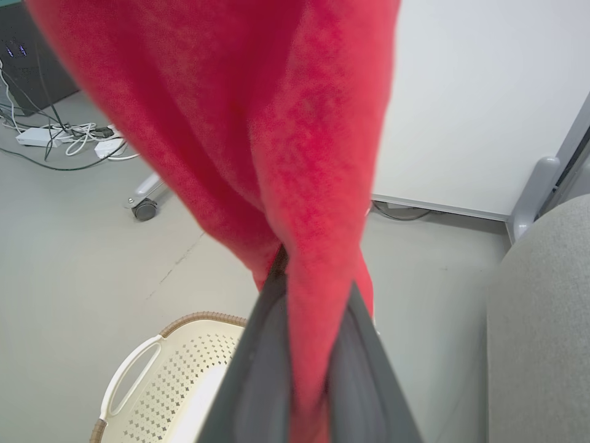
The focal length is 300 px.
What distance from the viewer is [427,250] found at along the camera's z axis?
0.704m

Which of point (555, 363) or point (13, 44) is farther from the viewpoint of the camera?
point (13, 44)

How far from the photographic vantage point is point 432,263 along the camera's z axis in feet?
2.220

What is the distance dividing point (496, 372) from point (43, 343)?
0.806 metres

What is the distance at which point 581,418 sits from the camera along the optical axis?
0.207m

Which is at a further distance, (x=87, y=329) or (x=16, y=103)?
(x=16, y=103)

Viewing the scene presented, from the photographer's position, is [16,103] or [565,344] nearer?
[565,344]

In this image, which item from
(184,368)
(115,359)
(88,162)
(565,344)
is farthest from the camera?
(88,162)

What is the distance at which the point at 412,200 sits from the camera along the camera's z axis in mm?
723

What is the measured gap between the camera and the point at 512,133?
0.541 m

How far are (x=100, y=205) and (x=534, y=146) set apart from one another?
112.6cm

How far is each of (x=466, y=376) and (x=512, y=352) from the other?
0.203m

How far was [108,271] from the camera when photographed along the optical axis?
2.433ft

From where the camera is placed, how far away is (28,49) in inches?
54.37

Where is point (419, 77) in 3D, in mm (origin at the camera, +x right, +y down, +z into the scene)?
(230, -267, 538)

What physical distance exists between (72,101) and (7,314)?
141.9 centimetres

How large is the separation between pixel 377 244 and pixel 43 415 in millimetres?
726

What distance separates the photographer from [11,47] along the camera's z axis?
1.295 metres

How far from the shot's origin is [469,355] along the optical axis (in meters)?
0.523

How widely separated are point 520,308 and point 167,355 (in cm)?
48.3

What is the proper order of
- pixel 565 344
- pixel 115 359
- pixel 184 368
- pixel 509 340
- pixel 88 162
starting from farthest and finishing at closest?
pixel 88 162, pixel 115 359, pixel 184 368, pixel 509 340, pixel 565 344

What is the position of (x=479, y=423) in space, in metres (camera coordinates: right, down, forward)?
(0.289, 0.317, 0.445)

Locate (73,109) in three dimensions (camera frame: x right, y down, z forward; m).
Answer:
(-1.137, -0.573, 1.562)
